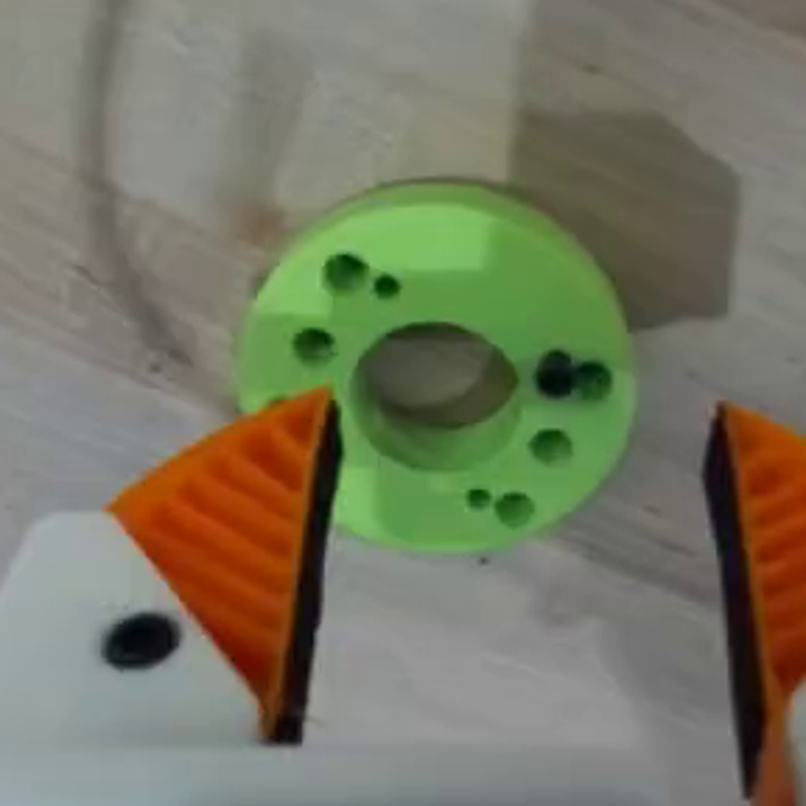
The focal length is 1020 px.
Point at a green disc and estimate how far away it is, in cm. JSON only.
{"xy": [435, 253], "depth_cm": 21.1}
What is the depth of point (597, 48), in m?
0.21
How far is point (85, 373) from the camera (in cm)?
24.9
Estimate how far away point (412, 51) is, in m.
0.21
